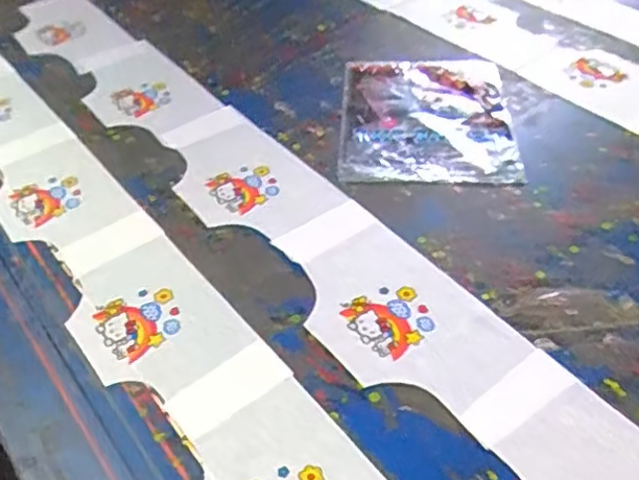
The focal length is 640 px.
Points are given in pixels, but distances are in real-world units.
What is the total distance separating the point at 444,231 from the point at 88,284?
15.03 inches

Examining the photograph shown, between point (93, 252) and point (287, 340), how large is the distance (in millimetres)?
247

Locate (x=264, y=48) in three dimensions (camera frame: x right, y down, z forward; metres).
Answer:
(-0.084, -0.295, 0.981)

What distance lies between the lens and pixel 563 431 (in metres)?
0.53

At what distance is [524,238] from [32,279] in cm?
52.1

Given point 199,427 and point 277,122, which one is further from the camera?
point 277,122

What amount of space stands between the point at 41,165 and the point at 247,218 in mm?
295

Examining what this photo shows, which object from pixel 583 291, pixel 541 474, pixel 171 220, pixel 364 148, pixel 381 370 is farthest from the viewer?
pixel 364 148

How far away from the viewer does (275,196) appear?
2.458ft

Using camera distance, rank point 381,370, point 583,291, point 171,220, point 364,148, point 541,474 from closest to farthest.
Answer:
point 541,474
point 381,370
point 583,291
point 171,220
point 364,148

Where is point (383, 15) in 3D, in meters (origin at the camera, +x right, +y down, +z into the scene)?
(0.106, -0.370, 1.049)

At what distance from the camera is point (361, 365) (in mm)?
578

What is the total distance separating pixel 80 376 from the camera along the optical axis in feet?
1.93

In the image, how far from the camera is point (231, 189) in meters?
0.76

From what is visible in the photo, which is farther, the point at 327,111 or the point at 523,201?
the point at 327,111

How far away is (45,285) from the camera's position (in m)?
0.66

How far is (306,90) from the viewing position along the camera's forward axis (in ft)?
2.93

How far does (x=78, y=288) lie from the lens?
0.66 m

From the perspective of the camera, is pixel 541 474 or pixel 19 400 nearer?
pixel 541 474

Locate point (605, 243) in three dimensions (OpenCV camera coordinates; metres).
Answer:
(0.305, 0.004, 0.682)

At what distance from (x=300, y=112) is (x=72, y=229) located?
1.078 ft

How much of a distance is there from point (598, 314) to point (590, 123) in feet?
1.03

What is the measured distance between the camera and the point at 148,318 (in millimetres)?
626
